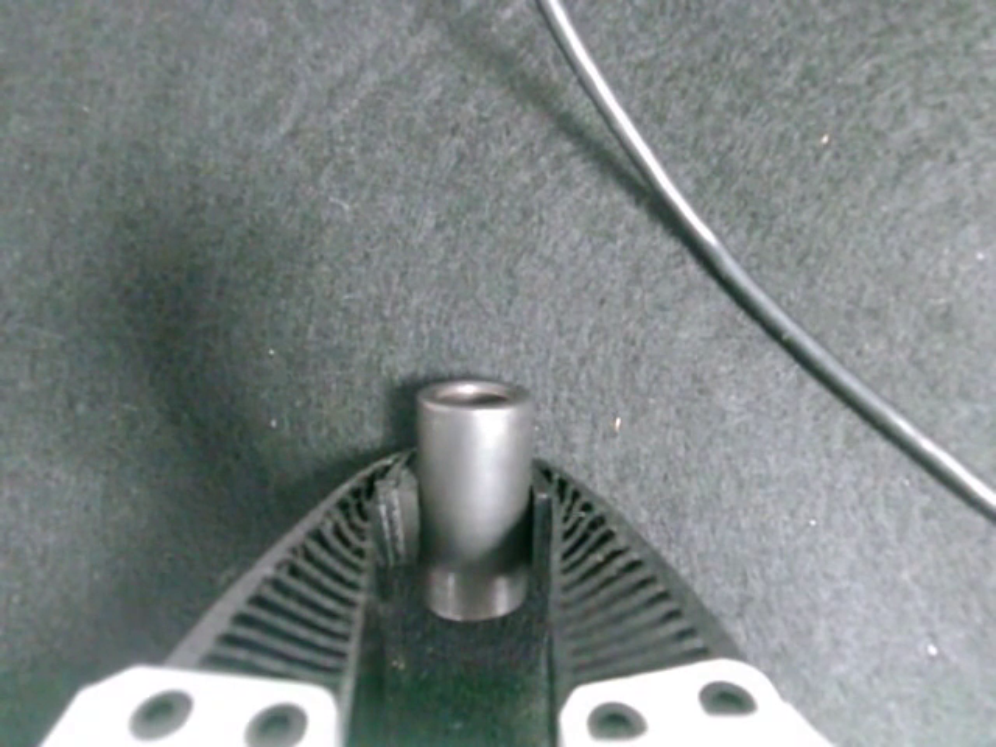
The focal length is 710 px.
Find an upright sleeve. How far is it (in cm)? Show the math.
Location: (470, 444)
Endpoints: (473, 380), (473, 620)
Size in the image = 620 − 380 = 240 px
Real size ≈ 3.9 cm
Depth = focal length × real size / size in the image = 710 × 3.9 / 240 = 11.5 cm
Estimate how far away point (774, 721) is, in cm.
7.3
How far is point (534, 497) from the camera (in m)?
0.116
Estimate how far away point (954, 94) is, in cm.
11.6
